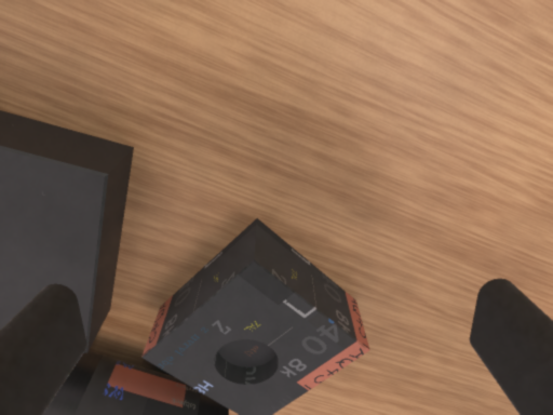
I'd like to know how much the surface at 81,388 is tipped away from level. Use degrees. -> Approximately 77 deg.
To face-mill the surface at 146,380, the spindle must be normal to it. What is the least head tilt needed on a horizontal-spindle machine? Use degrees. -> Approximately 16 deg.
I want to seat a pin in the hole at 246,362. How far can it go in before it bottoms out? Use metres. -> Approximately 0.009m.
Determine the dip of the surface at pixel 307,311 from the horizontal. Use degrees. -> Approximately 1 deg.
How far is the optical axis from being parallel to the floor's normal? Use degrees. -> Approximately 28 deg.
